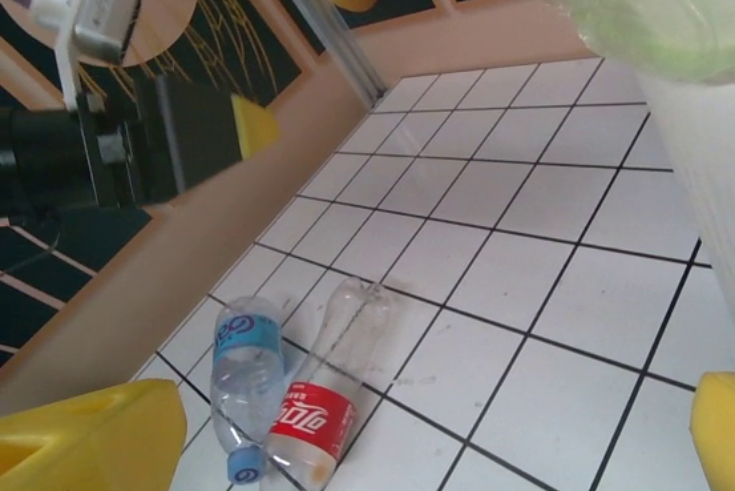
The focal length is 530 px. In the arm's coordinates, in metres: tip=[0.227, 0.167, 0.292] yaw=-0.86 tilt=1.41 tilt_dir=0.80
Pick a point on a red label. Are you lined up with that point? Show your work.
Red label: at (316, 417)
Where the gripper would land, going straight down: below the image
Error right in the image ≈ -0.224 m
Error up in the image ≈ 0.183 m
Image right, in the arm's axes = (cos(yaw), sin(yaw)) = (cos(-0.86), sin(-0.86)) = (0.652, -0.758)
Image up, in the arm's axes = (-sin(yaw), cos(yaw)) = (0.758, 0.652)
Move = error right × image right + error up × image up = -0.224 × (0.652, -0.758) + 0.183 × (0.758, 0.652) = (-0.007, 0.289) m
Target = tip + move = (0.227, 0.167) + (-0.007, 0.289) = (0.220, 0.456) m
Distance to move = √((-0.007)² + 0.289²) = 0.289 m
Lined up (within 0.02 m)? 0.289 ≥ 0.02, so no
